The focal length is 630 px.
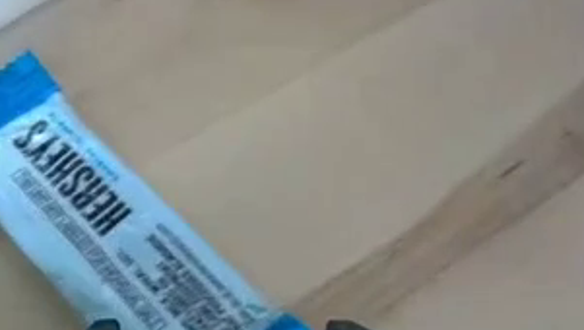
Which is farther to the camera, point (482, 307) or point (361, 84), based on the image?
point (361, 84)

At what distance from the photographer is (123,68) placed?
15.1 centimetres

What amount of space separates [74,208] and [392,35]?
0.288ft

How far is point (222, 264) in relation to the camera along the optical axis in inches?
4.89

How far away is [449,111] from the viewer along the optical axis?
15.6cm

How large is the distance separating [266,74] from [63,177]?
55 mm

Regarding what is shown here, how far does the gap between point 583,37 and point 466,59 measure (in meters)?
0.029

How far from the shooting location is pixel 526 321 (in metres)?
0.136

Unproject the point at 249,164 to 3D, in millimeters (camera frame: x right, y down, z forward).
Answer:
(-10, 0, 144)

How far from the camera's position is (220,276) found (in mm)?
123

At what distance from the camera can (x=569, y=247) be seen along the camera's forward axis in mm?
144

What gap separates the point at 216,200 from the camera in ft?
0.456

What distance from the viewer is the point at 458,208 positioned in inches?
5.71

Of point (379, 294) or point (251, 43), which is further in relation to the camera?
point (251, 43)

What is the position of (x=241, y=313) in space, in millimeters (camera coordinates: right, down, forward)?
(-10, 29, 121)

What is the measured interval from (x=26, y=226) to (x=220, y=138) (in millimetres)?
48
